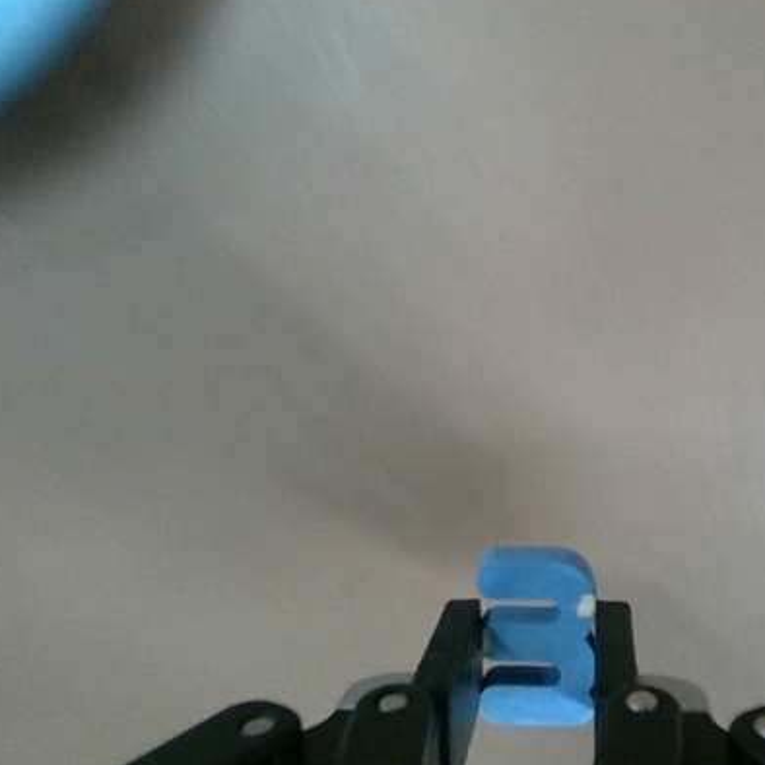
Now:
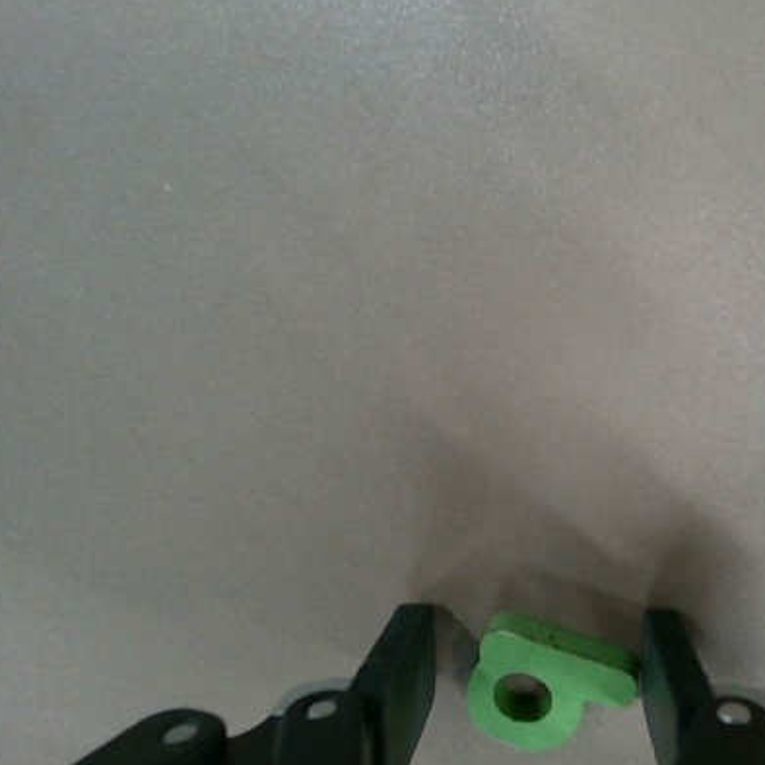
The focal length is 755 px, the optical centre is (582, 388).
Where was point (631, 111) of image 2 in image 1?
[669, 660]
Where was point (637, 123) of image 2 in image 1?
[673, 666]
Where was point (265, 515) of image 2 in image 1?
out of view
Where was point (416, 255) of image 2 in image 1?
[526, 743]
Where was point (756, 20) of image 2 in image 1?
[747, 609]
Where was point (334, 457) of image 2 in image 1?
out of view
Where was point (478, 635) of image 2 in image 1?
out of view
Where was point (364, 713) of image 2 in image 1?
on the gripper
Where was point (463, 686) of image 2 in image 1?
out of view
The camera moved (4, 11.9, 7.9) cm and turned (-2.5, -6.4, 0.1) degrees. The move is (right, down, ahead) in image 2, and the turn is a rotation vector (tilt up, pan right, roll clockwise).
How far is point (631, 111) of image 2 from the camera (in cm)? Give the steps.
In image 1: (669, 660)
Lens distortion: small
Corrected for the turn = (669, 660) rotated by (2.5, 6.4, -0.1) degrees = (754, 628)
Disparity in y = 628 − 111 = 517 px
Pixels from centre = 628 − 388 = 240 px
Depth = (focal length × move down − pixels from centre × move ahead) ÷ disparity = (755 × 11.9 − 240 × 7.9) ÷ 517 = (8984.5 − 1896) ÷ 517 = 7088.5 ÷ 517 = 13.7 cm
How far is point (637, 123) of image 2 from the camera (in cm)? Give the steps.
In image 1: (673, 666)
Lens distortion: small
Corrected for the turn = (673, 666) rotated by (2.5, 6.4, -0.1) degrees = (759, 634)
Disparity in y = 634 − 123 = 511 px
Pixels from centre = 634 − 388 = 246 px
Depth = (focal length × move down − pixels from centre × move ahead) ÷ disparity = (755 × 11.9 − 246 × 7.9) ÷ 511 = (8984.5 − 1943.4) ÷ 511 = 7041.1 ÷ 511 = 13.8 cm
